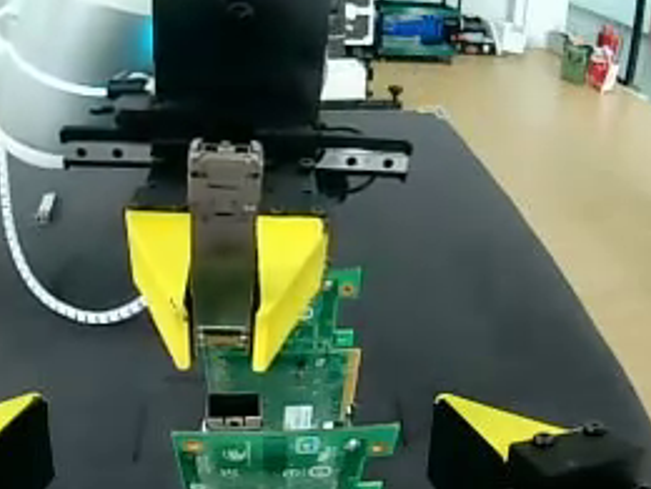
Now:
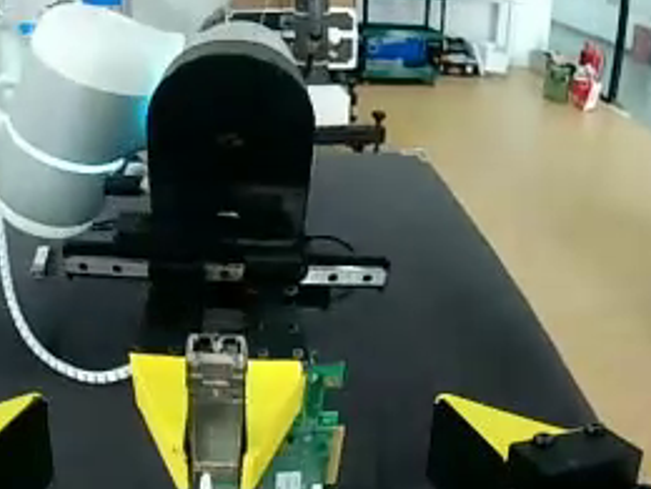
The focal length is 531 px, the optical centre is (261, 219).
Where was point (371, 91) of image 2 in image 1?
[388, 68]
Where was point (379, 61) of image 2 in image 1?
[396, 38]
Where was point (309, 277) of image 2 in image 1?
[325, 159]
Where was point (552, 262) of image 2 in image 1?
[568, 239]
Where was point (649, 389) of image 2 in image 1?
out of view
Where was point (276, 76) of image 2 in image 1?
out of view
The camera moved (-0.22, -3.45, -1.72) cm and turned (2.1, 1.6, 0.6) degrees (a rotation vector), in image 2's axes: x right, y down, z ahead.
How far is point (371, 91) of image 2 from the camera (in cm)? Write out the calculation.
Match in image 1: (388, 68)
Lens distortion: too large to triangulate
Estimated depth ≈ 358.1 cm
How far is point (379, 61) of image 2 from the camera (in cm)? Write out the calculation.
Match in image 1: (396, 38)
Lens distortion: too large to triangulate
Estimated depth ≈ 374.2 cm
